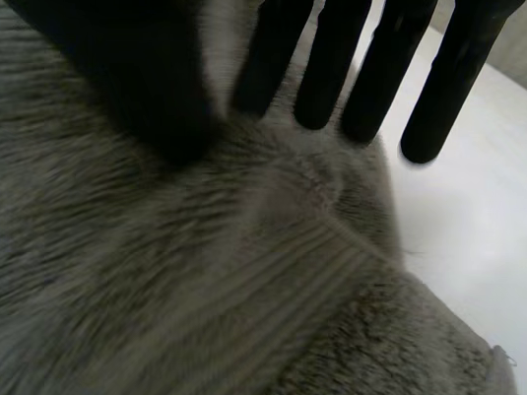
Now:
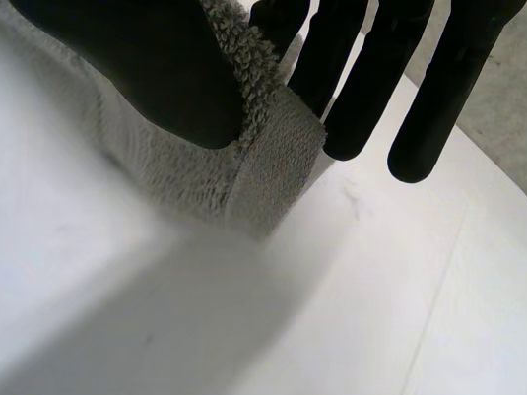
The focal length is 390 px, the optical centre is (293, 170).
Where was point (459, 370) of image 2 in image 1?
out of view
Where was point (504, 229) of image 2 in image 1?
out of view
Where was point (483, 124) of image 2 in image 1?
out of view
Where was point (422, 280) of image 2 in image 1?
out of view
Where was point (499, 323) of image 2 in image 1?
out of view
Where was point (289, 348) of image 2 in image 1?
out of view
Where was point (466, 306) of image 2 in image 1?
out of view
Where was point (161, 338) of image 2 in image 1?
out of view
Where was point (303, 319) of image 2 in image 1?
out of view
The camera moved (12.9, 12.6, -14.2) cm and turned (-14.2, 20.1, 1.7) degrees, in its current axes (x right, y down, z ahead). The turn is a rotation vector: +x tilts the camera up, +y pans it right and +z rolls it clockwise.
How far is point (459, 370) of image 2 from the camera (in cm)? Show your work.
Same point in image 1: out of view, so can't triangulate
Depth by eye ≈ 28.8 cm
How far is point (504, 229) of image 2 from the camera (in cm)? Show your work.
Same point in image 1: out of view, so can't triangulate
Depth by eye ≈ 49.5 cm
